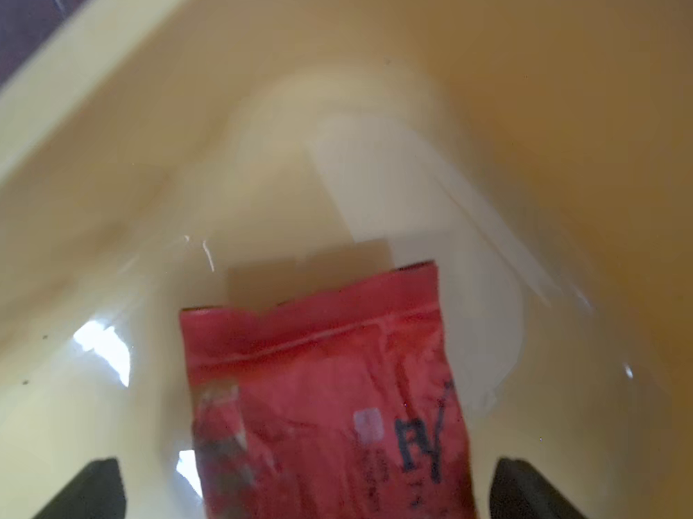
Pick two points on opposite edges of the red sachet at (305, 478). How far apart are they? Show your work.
True size ≈ 5.2 cm
Opposite edges: (205, 497), (467, 449)
Size in the image = √((467 - 205)² + (497 - 449)²) = 266 px
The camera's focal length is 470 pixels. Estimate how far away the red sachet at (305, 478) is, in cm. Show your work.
Distance = focal length · true size / size in the image = 470 · 5.2 / 266 = 9.2 cm
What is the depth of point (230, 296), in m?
0.111
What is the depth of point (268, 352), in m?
0.095
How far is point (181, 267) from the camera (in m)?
0.109
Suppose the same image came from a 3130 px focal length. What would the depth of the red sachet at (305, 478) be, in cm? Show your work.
Distance = focal length · true size / size in the image = 3130 · 5.2 / 266 = 61.2 cm
